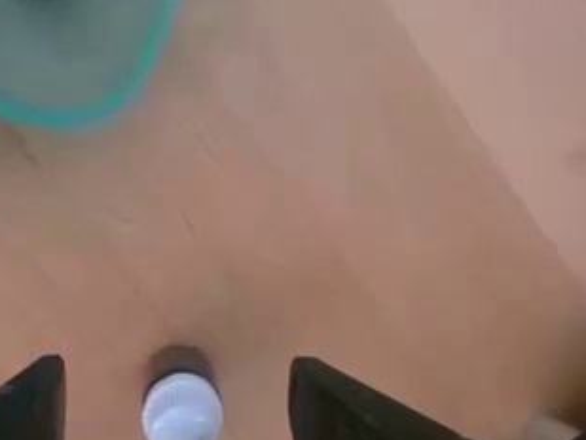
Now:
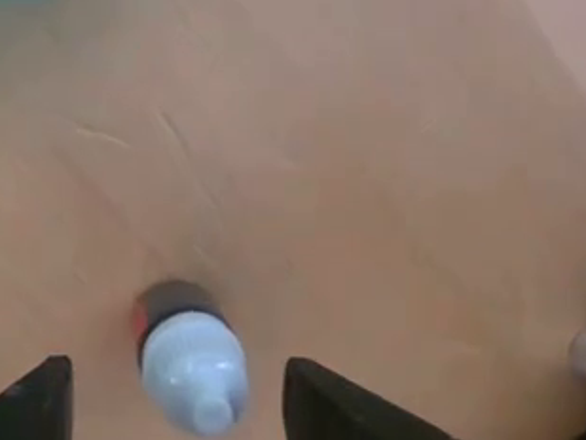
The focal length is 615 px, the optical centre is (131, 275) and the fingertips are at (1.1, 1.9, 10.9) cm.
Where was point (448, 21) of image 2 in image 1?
[418, 154]
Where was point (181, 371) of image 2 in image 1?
[171, 419]
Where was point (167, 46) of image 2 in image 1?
[190, 162]
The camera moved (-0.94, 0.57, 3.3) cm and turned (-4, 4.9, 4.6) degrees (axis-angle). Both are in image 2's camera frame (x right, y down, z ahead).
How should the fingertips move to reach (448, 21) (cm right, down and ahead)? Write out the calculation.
Match in image 1: (418, 154)
Lens distortion: small
Corrected for the turn = (418, 154) rotated by (4, -4.9, -4.6) degrees = (349, 93)
Shift in x = 349 - 448 = -99 px
Pixels from centre = 349 - 131 = 218 px
Depth = (focal length * move right - pixels from centre * move ahead) / shift = (615 * (-0.94) - 218 * 3.3) / (-99) = (-578.1 - 719.4) / (-99) = -1297.5 / (-99) = 13.1 cm
Right of the camera = (x - centre x) * depth / focal length = (448 - 131) * 13.1 / 615 = 6.8 cm
Down from the camera = (y - centre y) * depth / focal length = (21 - 275) * 13.1 / 615 = -5.4 cm
Offset = (right, down, depth) - fingertips = (6.8, -5.4, 13.1) - (1.1, 1.9, 10.9) = (5.7, -7.3, 2.2) cm
Between the fingers? no
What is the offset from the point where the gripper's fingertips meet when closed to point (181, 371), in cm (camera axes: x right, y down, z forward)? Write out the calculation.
Match in image 1: (171, 419)
Lens distortion: small
Corrected for the turn = (171, 419) rotated by (4, -4.9, -4.6) degrees = (128, 373)
Shift in x = 128 - 181 = -53 px
Pixels from centre = 128 - 131 = -3 px
Depth = (focal length * move right - pixels from centre * move ahead) / shift = (615 * (-0.94) - (-3) * 3.3) / (-53) = (-578.1 - (-9.9)) / (-53) = -568.2 / (-53) = 10.7 cm
Right of the camera = (x - centre x) * depth / focal length = (181 - 131) * 10.7 / 615 = 0.9 cm
Down from the camera = (y - centre y) * depth / focal length = (371 - 275) * 10.7 / 615 = 1.7 cm
Offset = (right, down, depth) - fingertips = (0.9, 1.7, 10.7) - (1.1, 1.9, 10.9) = (-0.2, -0.2, -0.2) cm
Between the fingers? yes
